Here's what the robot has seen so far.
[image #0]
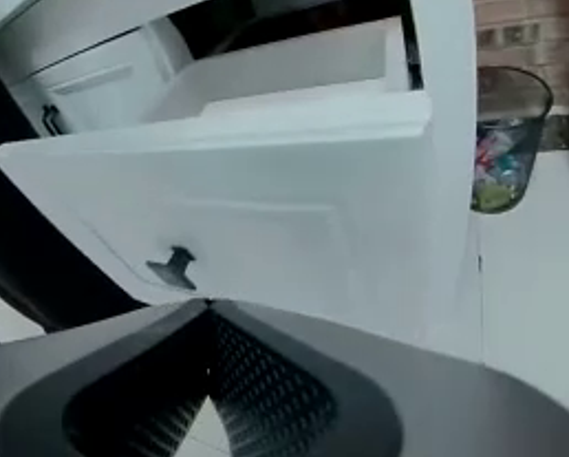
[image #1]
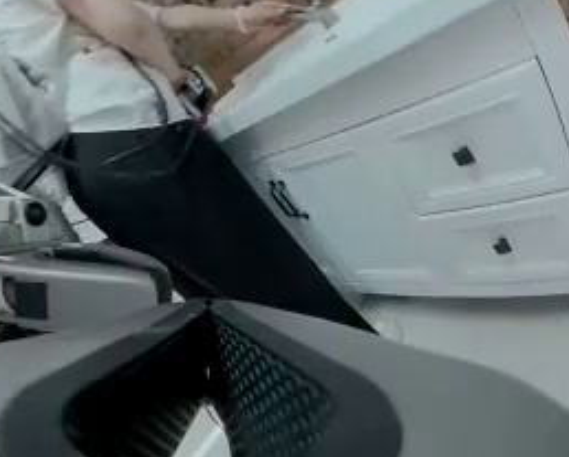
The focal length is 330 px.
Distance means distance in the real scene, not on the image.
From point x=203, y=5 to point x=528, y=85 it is 46 inches.
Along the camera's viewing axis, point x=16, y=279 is 6 inches out.
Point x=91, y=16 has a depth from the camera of 18 inches.
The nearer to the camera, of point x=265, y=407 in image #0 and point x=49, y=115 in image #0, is point x=265, y=407 in image #0.
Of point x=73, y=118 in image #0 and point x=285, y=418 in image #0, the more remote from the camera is point x=73, y=118 in image #0.
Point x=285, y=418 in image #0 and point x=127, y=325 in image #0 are 2 inches apart.
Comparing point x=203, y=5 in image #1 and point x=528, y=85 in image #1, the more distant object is point x=203, y=5 in image #1.
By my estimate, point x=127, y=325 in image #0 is 3 inches from the camera.
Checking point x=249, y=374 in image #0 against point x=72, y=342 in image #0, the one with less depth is point x=72, y=342 in image #0.
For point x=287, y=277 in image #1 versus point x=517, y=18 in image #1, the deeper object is point x=287, y=277 in image #1.
